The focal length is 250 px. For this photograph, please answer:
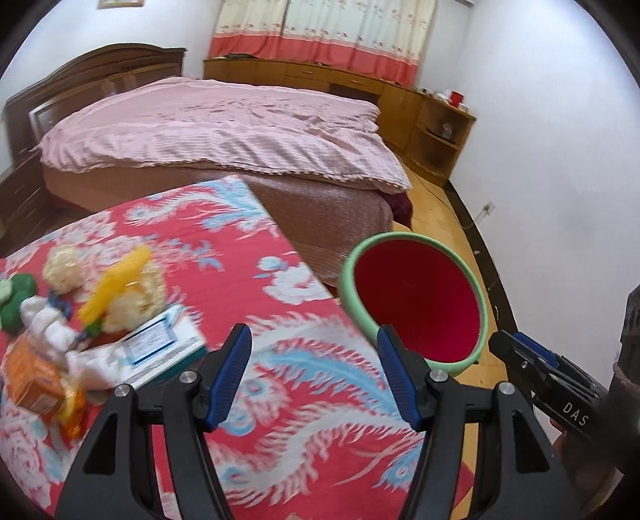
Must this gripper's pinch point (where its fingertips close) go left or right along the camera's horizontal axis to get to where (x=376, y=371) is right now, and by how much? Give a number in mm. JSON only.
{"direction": "right", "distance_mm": 55}

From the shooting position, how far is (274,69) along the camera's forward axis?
86.51 inches

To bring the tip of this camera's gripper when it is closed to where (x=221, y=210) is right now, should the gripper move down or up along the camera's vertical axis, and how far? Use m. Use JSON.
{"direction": "up", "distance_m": 0.114}

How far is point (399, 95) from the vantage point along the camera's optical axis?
2.115 meters

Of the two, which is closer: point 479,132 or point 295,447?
point 295,447

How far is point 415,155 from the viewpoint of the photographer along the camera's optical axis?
2.256 m

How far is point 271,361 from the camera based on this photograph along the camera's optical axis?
0.201 metres

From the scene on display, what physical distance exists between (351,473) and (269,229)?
29.4cm

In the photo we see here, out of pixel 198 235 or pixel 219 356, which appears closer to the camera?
pixel 219 356

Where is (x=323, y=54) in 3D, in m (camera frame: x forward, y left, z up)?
(2.191, -0.076, 2.568)

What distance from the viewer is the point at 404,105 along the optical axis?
2.134m

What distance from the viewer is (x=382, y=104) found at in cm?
227.5

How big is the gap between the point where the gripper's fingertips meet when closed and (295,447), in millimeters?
110

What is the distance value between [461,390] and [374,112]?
1.896 m

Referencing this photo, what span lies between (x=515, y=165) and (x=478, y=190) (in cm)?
43.5

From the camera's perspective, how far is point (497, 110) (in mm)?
1216

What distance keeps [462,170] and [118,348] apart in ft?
7.704

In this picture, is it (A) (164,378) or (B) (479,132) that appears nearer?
(A) (164,378)

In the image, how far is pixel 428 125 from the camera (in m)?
2.033

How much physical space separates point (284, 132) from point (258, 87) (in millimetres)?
1401

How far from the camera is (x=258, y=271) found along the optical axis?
270mm

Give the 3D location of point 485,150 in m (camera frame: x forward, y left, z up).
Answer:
(1.426, -1.298, 0.883)

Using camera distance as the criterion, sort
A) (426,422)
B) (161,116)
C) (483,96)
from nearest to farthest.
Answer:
1. (426,422)
2. (161,116)
3. (483,96)

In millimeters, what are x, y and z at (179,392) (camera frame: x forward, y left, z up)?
(64, 45, -42)

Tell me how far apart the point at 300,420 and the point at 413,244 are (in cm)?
33.5

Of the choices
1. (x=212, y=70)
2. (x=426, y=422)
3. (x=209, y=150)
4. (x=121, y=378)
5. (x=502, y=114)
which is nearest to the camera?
(x=426, y=422)

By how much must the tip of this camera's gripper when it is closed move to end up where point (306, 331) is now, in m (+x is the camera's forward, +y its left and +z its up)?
(0.098, 0.010, -0.029)
